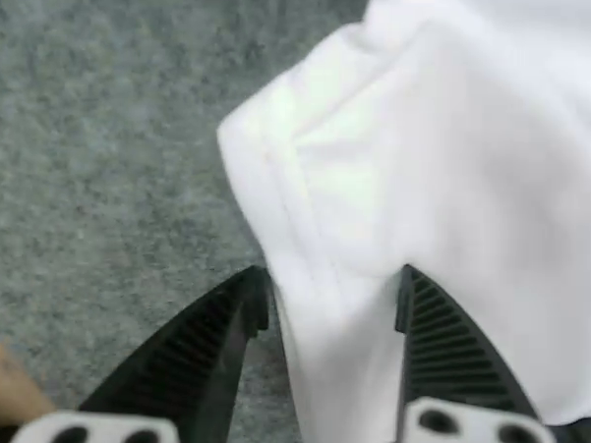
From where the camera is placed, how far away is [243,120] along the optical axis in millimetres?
97

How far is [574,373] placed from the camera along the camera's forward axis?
13.0 centimetres

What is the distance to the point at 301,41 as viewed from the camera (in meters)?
0.090

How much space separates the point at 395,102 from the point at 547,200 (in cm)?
4.5

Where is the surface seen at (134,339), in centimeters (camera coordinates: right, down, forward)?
(-4.5, 3.3, 12.6)

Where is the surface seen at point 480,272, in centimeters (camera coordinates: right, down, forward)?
(4.8, 1.3, 11.7)

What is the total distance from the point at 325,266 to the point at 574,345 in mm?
75

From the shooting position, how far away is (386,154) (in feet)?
0.335

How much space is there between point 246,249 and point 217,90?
0.039m

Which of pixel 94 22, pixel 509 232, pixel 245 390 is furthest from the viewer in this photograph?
pixel 245 390

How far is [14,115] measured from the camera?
9.6 centimetres

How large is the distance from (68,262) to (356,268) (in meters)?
0.074

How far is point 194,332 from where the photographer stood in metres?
0.099

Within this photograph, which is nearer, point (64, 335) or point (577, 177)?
point (577, 177)

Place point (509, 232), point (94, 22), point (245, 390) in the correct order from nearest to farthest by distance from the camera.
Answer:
point (94, 22)
point (509, 232)
point (245, 390)

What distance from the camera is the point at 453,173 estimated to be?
4.13 inches

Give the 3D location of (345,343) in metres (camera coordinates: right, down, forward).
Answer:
(0.014, 0.034, 0.125)

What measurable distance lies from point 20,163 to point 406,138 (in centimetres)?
8.8

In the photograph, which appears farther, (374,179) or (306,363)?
(306,363)

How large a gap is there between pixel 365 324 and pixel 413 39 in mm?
73

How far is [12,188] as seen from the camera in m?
0.104

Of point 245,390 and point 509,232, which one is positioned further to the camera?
point 245,390

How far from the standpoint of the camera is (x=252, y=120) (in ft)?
0.319
